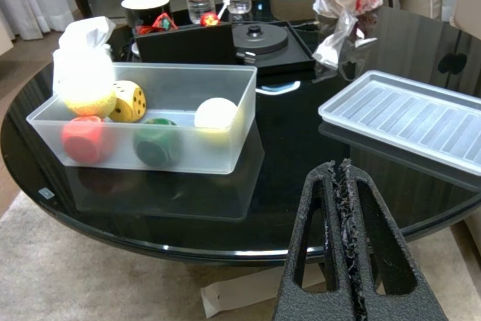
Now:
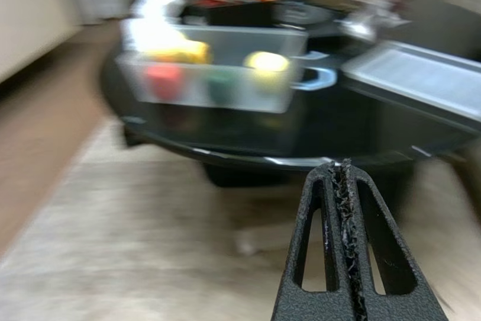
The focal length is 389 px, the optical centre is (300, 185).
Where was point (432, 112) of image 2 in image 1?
[417, 164]
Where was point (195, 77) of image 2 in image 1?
[122, 137]
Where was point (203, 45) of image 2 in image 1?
[136, 88]
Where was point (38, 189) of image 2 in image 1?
out of view
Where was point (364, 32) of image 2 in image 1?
[326, 55]
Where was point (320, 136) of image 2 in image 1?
[284, 208]
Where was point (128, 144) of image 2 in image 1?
hidden
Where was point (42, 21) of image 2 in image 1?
out of view
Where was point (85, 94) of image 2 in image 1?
hidden
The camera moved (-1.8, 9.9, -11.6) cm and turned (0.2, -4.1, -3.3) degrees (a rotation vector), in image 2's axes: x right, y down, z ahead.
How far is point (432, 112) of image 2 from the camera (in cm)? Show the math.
In image 1: (417, 164)
Lens distortion: small
Without the rotation = (417, 164) rotated by (-0.2, 4.1, 3.3) degrees = (449, 173)
Shift in y = 173 - 112 = 61 px
Pixels from centre = 173 - 185 = -12 px
Depth = (focal length · move down - pixels from centre · move ahead) / shift = (389 · 9.9 - (-12) · (-11.6)) / 61 = (3851.1 - 139.2) / 61 = 3711.9 / 61 = 60.9 cm
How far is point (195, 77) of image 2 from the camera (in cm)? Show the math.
In image 1: (122, 137)
Lens distortion: small
Without the rotation = (122, 137) rotated by (-0.2, 4.1, 3.3) degrees = (158, 131)
Shift in y = 131 - 77 = 54 px
Pixels from centre = 131 - 185 = -54 px
Depth = (focal length · move down - pixels from centre · move ahead) / shift = (389 · 9.9 - (-54) · (-11.6)) / 54 = (3851.1 - 626.4) / 54 = 3224.7 / 54 = 59.7 cm
